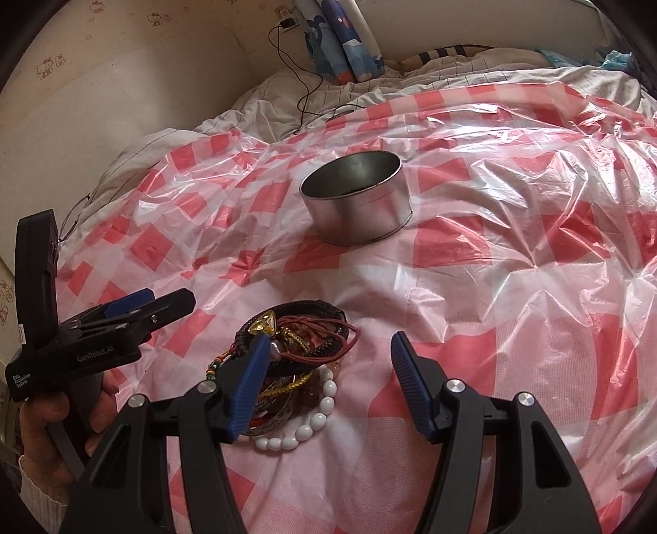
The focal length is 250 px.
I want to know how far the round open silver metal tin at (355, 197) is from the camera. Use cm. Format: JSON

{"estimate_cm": 18.3}

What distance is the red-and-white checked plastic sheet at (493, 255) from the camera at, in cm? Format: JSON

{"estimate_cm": 14.5}

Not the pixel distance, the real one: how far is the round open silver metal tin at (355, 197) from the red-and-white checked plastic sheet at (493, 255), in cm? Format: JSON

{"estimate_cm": 10.8}

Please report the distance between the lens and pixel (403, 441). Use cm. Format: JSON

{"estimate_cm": 8.2}

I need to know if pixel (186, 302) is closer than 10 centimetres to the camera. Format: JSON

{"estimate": false}

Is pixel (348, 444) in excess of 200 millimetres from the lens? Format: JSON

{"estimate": false}

